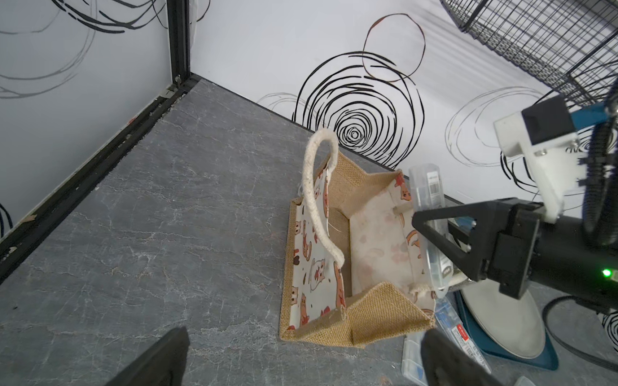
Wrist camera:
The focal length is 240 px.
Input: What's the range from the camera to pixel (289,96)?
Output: About 58.9 centimeters.
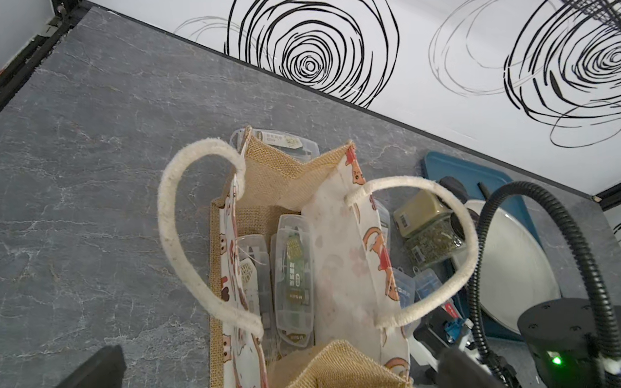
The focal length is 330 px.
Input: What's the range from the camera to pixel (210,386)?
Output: About 32.5 centimeters.
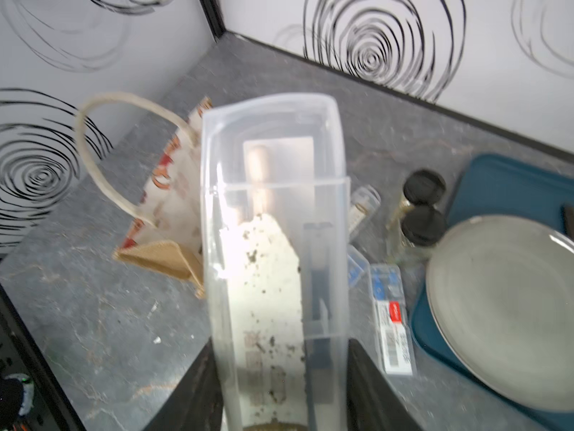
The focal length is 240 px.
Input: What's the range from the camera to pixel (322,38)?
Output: About 52.3 centimeters.
